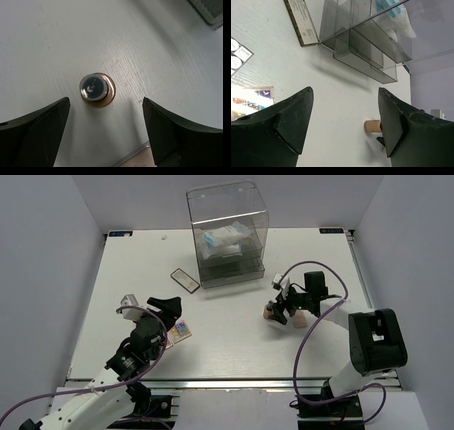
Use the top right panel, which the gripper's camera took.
Distance from the fingertips to the palette at (x=248, y=97): 19.5 cm.
